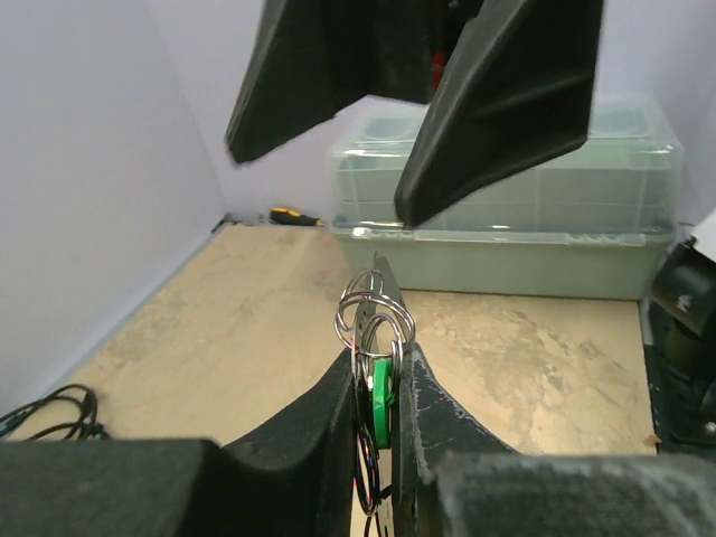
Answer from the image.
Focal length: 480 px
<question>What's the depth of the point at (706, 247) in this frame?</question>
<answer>39.4 cm.</answer>
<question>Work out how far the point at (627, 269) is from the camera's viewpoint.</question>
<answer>54.5 cm.</answer>
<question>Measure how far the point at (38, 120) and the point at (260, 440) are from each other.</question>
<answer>72.7 cm.</answer>
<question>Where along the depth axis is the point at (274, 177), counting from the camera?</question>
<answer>91.8 cm.</answer>
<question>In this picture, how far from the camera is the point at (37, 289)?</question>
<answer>66.7 cm.</answer>
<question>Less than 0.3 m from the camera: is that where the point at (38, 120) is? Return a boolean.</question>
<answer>False</answer>
